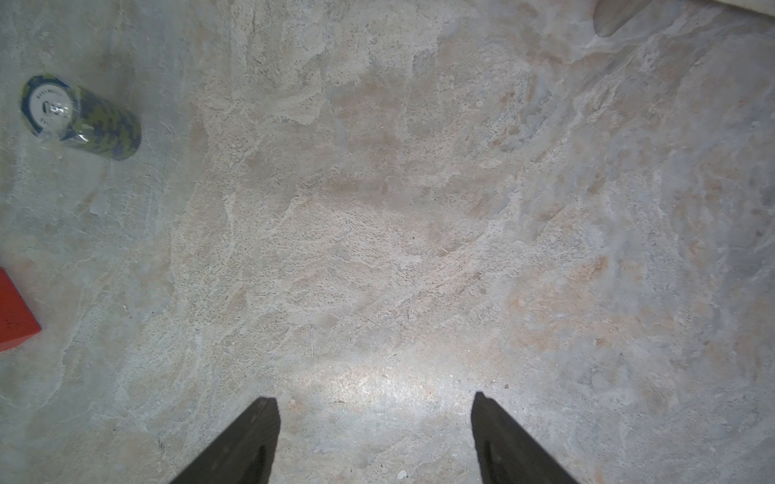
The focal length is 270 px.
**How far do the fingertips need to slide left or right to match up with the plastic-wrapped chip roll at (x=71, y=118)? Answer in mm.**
189 millimetres to the left

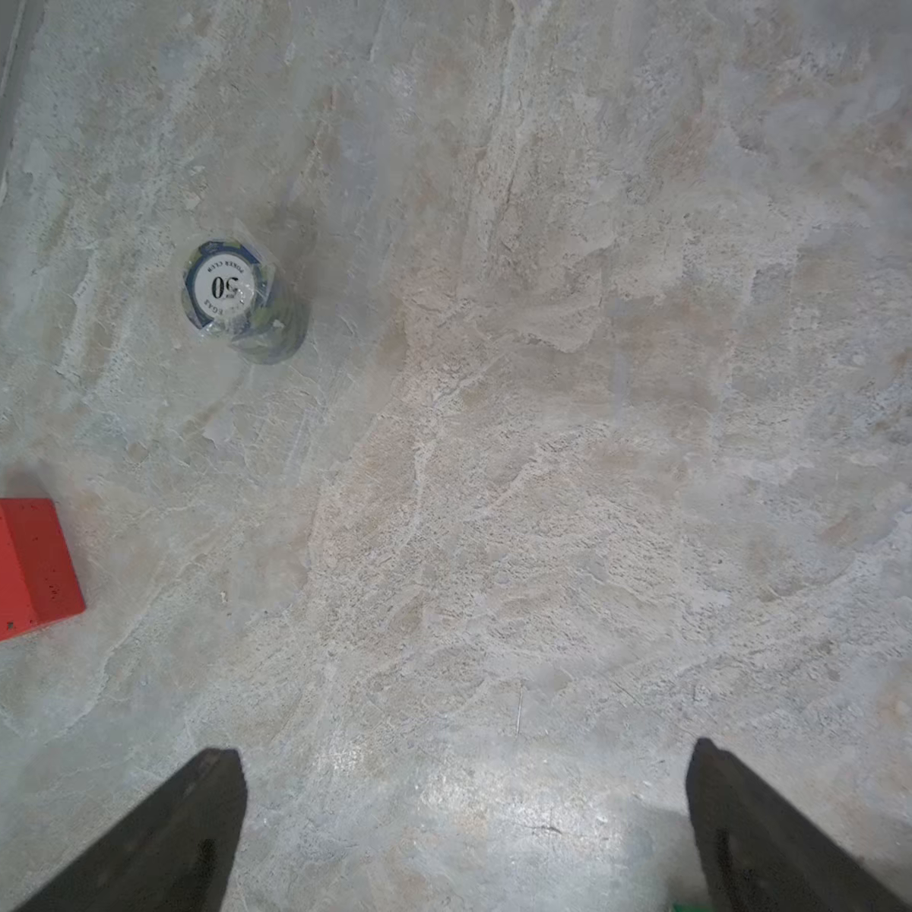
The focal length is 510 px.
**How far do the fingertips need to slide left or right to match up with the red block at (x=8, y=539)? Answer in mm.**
208 millimetres to the left

